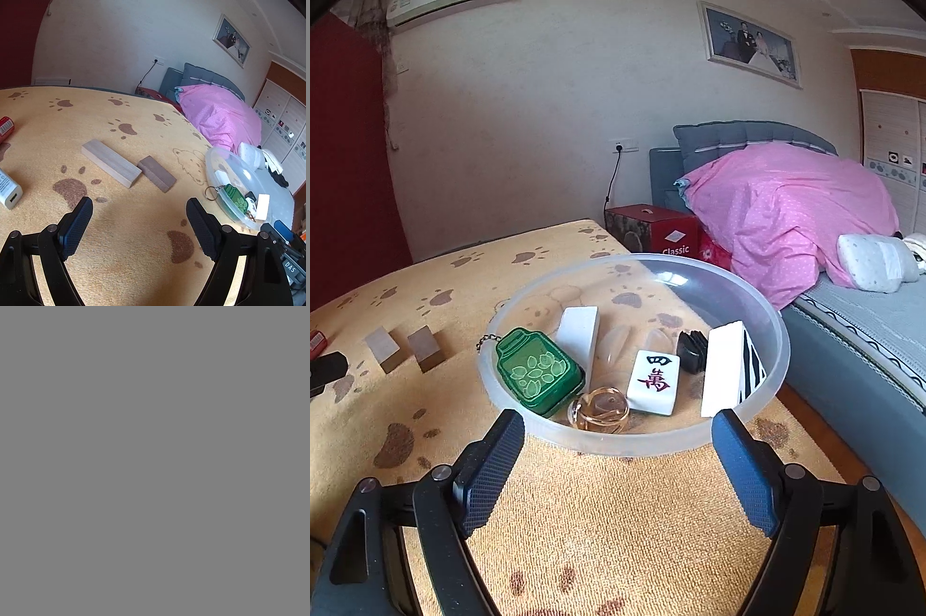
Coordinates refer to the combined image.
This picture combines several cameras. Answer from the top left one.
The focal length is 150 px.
> Determine the length of the dark wooden block at (157, 173).
Approx. 6.1 centimeters
> As seen in the photo, which lies farther from the camera: the paw-print tablecloth at (134, 117) or the dark wooden block at (157, 173)?
The paw-print tablecloth
> Out of the light wooden block at (111, 162) and the bowl at (216, 162), which one is the farther away?
The bowl
> Calculate the distance from the dark wooden block at (157, 173) to the light wooden block at (111, 162).
Approx. 6.8 centimeters
